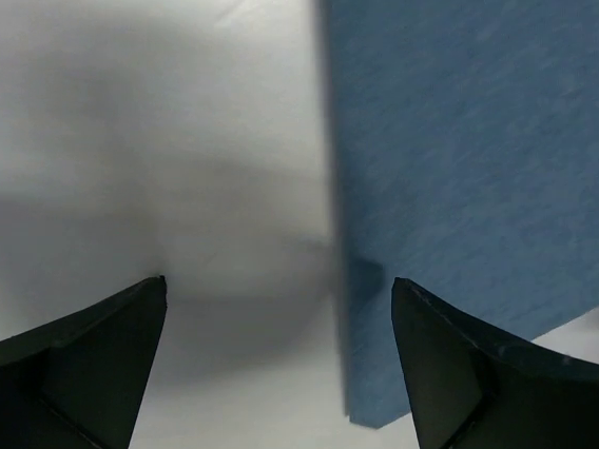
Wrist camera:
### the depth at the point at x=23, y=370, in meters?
0.071m

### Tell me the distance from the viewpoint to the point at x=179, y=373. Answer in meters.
0.170m

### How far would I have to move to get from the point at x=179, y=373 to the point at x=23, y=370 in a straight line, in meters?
0.105m

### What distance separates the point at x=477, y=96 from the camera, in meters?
0.152m

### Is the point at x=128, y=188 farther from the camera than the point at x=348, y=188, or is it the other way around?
the point at x=348, y=188

